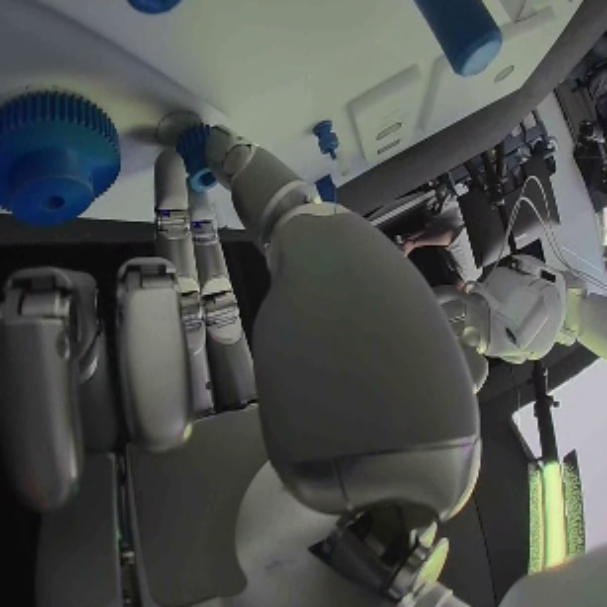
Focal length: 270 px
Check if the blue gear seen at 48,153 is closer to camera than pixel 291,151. Yes
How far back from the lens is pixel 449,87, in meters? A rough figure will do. 0.16 m
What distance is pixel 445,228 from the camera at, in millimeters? 1793 mm
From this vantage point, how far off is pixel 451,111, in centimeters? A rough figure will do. 22 cm
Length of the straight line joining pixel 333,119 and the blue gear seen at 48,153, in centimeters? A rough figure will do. 16 cm
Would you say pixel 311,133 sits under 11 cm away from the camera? No
